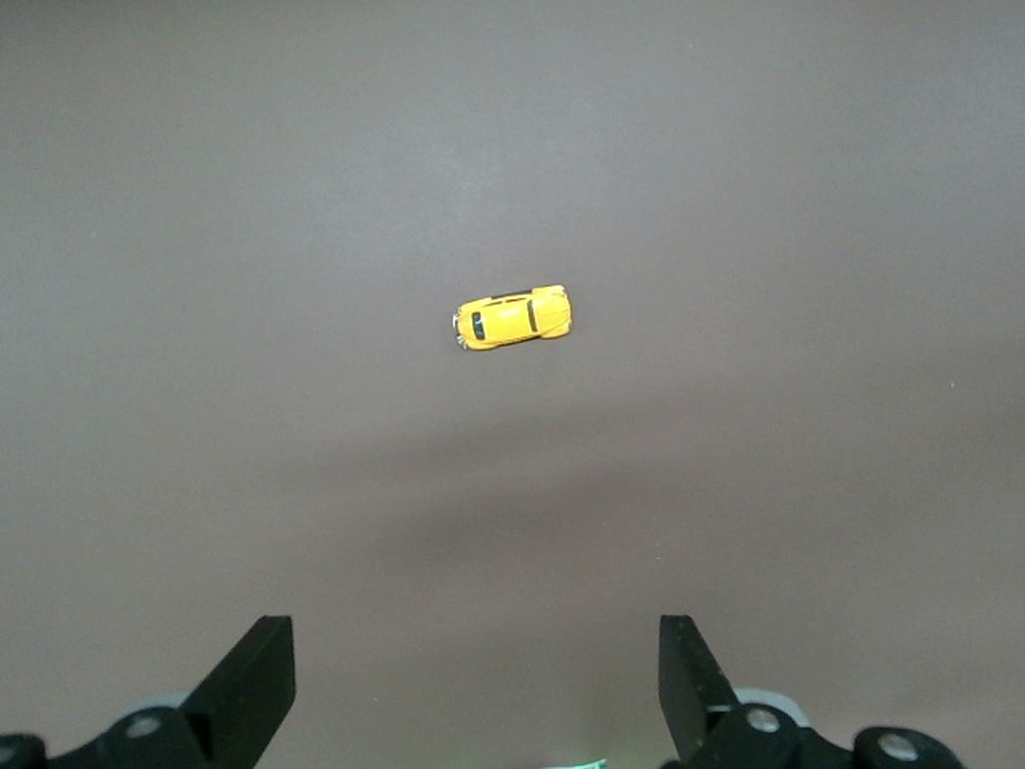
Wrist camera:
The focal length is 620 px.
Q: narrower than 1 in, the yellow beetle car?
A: No
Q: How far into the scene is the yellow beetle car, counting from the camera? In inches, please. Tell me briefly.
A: Close to 22.2 in.
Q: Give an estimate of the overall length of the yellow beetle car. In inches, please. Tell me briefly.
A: It's about 4.3 in long.
